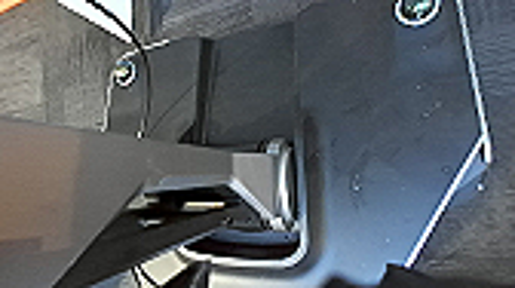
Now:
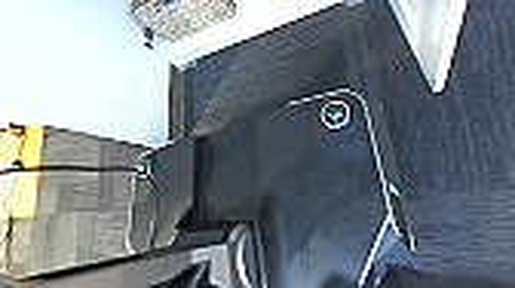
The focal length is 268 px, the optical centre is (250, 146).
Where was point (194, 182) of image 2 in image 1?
[199, 91]
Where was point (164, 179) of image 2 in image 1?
[153, 87]
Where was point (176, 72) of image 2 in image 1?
out of view
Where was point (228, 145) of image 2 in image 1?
[245, 52]
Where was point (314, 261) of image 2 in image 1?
[369, 192]
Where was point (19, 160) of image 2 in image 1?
out of view
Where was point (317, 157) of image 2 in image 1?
[383, 63]
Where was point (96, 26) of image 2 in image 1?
out of view
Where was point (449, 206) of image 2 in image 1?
hidden
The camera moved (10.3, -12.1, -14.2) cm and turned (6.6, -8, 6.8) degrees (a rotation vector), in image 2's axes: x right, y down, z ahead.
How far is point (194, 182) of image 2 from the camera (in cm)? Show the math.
Match in image 1: (199, 91)
Lens distortion: small
Corrected for the turn = (199, 91) rotated by (-6.6, 8, -6.8) degrees = (233, 127)
Shift in y = 127 − 182 = -55 px
Pixels from centre = 127 − 146 = -19 px
Depth = (focal length × move down − pixels from centre × move ahead) / shift = (268 × (-12.1) − (-19) × (-14.2)) / (-55) = (-3242.8 − 269.8) / (-55) = -3512.6 / (-55) = 63.9 cm
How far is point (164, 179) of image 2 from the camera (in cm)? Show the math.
Match in image 1: (153, 87)
Lens distortion: small
Corrected for the turn = (153, 87) rotated by (-6.6, 8, -6.8) degrees = (191, 129)
Shift in y = 129 − 179 = -50 px
Pixels from centre = 129 − 146 = -17 px
Depth = (focal length × move down − pixels from centre × move ahead) / shift = (268 × (-12.1) − (-17) × (-14.2)) / (-50) = (-3242.8 − 241.4) / (-50) = -3484.2 / (-50) = 69.7 cm
